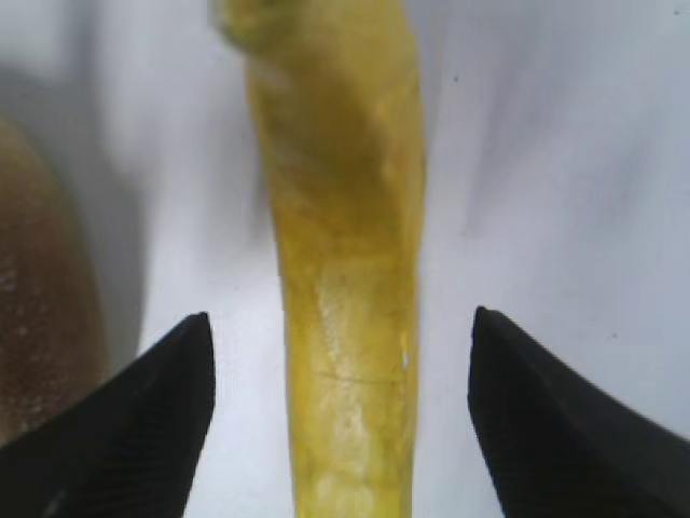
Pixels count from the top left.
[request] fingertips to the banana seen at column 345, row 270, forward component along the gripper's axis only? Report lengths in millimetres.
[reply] Approximately 16 millimetres.
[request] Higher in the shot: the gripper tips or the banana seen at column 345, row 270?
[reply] The banana seen at column 345, row 270.
